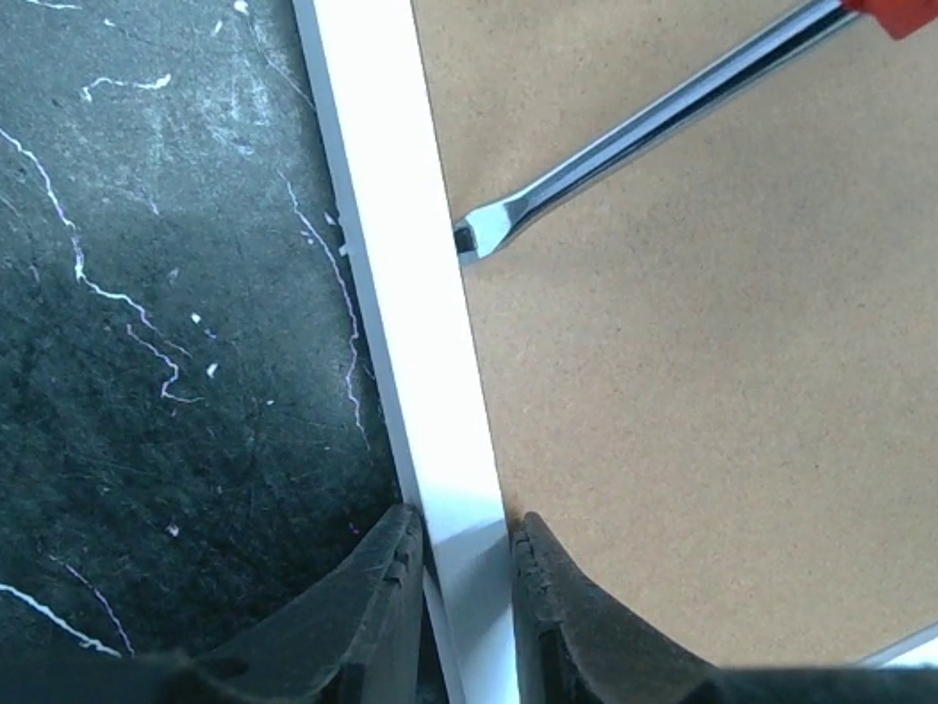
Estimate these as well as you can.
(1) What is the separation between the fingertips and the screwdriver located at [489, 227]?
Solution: I'd put it at 0.056 m.
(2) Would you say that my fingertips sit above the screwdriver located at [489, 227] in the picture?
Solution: No.
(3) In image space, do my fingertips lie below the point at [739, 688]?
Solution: No.
